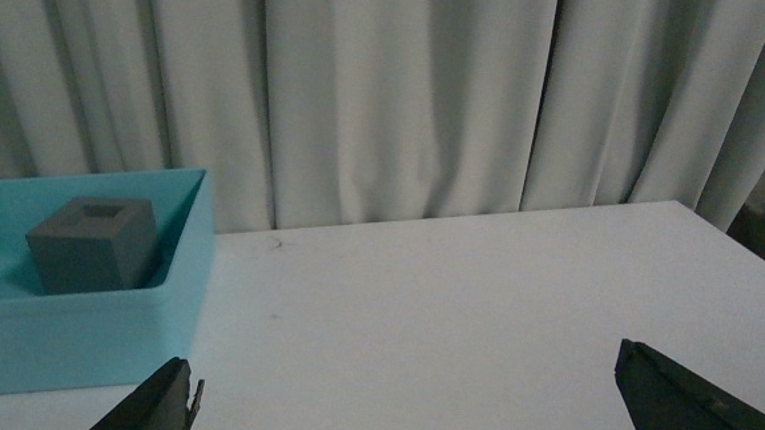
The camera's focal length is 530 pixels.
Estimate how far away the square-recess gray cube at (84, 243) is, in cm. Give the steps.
True size: about 12.6 cm
Endpoints: (30, 247), (157, 240)
Size in the image = sqrt((157 - 30)^2 + (247 - 240)^2) = 127 px
Depth = focal length * true size / size in the image = 530 * 12.6 / 127 = 52.6 cm
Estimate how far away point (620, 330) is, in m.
0.52
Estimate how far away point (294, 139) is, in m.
0.62
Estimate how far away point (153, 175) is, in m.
0.60
